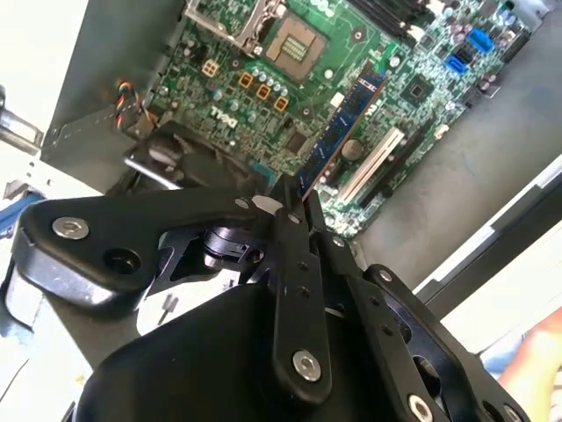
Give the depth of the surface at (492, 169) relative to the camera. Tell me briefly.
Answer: About 254 millimeters from the camera.
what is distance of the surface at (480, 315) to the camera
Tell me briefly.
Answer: Depth: 225 millimeters.
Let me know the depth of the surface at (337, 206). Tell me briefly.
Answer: Roughly 364 millimeters.
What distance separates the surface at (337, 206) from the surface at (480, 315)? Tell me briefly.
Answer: It's about 172 millimeters.
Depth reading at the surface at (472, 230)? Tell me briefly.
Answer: Somewhere near 242 millimeters.
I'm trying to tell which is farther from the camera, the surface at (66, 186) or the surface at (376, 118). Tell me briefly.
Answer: The more distant is the surface at (376, 118).
